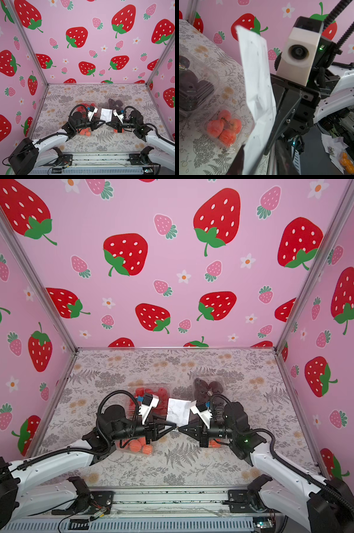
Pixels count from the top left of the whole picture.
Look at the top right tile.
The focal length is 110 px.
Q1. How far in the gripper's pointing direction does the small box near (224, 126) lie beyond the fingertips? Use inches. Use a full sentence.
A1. Moving straight along its axis, the tool tip reaches the level of the small box near (224, 126) after 5.4 inches.

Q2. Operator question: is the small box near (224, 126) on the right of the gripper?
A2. no

